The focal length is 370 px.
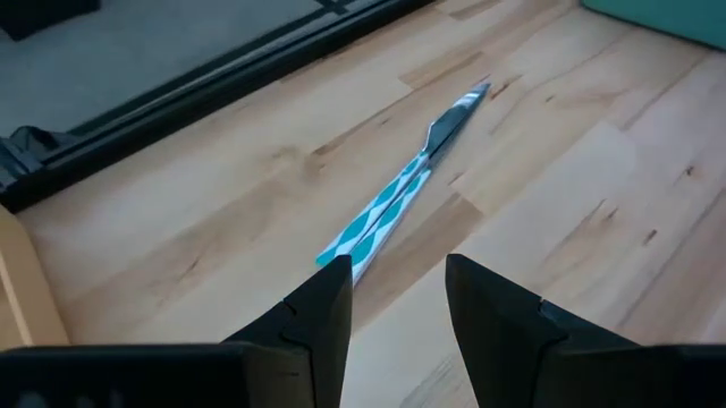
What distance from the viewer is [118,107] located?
156.5 cm

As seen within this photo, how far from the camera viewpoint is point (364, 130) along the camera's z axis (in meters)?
0.30

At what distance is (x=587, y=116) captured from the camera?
311mm

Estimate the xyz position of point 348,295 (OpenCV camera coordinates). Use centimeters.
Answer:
(-0.4, 2.1, 8.9)

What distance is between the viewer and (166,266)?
0.24 meters

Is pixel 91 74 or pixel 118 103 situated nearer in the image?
pixel 118 103

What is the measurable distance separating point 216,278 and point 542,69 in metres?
0.34

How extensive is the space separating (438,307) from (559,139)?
0.583 feet

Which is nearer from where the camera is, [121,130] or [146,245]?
[146,245]

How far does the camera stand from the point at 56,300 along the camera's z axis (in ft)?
0.75

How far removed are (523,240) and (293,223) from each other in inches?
6.19

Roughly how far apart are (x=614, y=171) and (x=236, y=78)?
1.043 feet

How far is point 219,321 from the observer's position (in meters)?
0.22

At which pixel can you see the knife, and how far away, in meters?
(399,188), 0.263 meters

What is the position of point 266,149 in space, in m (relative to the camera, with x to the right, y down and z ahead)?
(-0.081, -0.047, 0.296)

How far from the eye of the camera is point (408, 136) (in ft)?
0.99

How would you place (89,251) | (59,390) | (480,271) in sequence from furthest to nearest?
(89,251) → (480,271) → (59,390)

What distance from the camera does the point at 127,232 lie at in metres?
0.26
